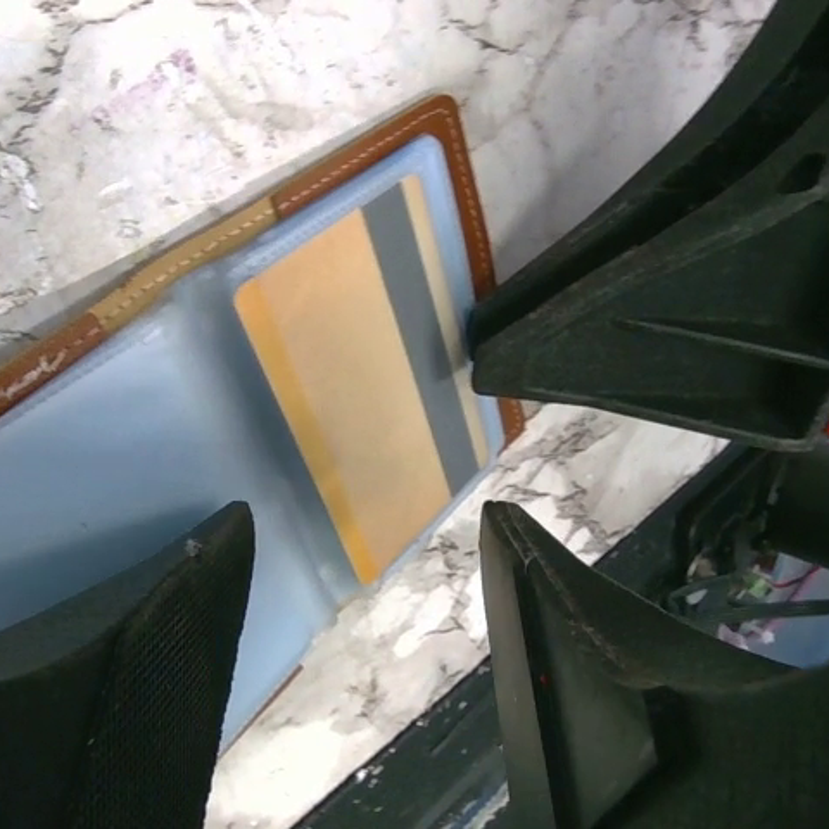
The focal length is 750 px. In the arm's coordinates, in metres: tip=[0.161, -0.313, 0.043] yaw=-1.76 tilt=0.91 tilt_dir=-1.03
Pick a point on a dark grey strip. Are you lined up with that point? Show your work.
Dark grey strip: pixel (387, 216)
Where the gripper would land, going straight down: (297, 485)
Gap right in the image ≈ 0.026 m
Gap up in the image ≈ 0.056 m
Image right, in the arm's axes = (cos(yaw), sin(yaw)) = (cos(-1.76), sin(-1.76)) = (-0.188, -0.982)
Image up, in the arm's axes = (-sin(yaw), cos(yaw)) = (0.982, -0.188)
Move = gap right × image right + gap up × image up = 0.026 × (-0.188, -0.982) + 0.056 × (0.982, -0.188) = (0.050, -0.036) m
Goal = tip + move = (0.161, -0.313) + (0.050, -0.036) = (0.211, -0.349) m
Length of the move = √(0.050² + (-0.036)²) = 0.062 m
Lined up (within 0.02 m)? 0.062 ≥ 0.02, so no
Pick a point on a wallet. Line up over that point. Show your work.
Wallet: pixel (256, 380)
Where the gripper would land, going straight down: (297, 485)
Gap right in the image ≈ -0.009 m
Gap up in the image ≈ 0.025 m
Image right, in the arm's axes = (cos(yaw), sin(yaw)) = (cos(-1.76), sin(-1.76)) = (-0.188, -0.982)
Image up, in the arm's axes = (-sin(yaw), cos(yaw)) = (0.982, -0.188)
Move = gap right × image right + gap up × image up = -0.009 × (-0.188, -0.982) + 0.025 × (0.982, -0.188) = (0.026, 0.004) m
Goal = tip + move = (0.161, -0.313) + (0.026, 0.004) = (0.187, -0.309) m
Length of the move = √(0.026² + 0.004²) = 0.026 m
Lined up already (within 0.02 m)? 0.026 ≥ 0.02, so no
